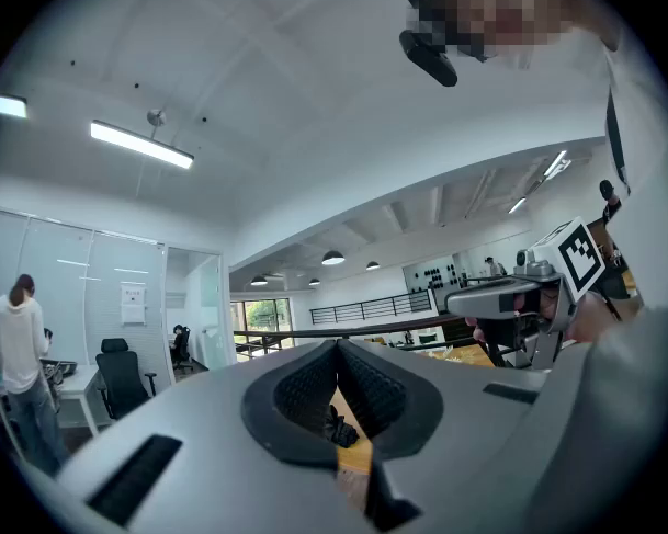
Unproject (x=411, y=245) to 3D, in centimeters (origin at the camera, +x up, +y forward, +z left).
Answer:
(91.1, 655.6, -327.3)

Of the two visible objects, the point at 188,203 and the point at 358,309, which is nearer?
the point at 188,203

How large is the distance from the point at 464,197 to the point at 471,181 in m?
0.96

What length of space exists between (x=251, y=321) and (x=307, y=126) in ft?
21.68

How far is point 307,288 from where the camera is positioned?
8.10 m

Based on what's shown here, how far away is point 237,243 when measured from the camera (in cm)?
258.4

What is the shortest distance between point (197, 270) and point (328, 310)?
602.4cm

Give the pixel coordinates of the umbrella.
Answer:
(337, 428)

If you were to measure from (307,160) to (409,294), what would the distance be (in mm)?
6363

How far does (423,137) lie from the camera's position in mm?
1201

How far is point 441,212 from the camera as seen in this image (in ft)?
16.65

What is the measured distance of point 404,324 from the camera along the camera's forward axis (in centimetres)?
132.4

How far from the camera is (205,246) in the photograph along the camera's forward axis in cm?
226.2

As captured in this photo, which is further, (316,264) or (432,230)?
(316,264)

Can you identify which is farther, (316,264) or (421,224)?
(316,264)

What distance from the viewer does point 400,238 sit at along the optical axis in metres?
6.74

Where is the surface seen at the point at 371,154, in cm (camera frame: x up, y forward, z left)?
(115.5, 147.1, -38.7)

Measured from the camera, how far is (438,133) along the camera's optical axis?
113.1 centimetres
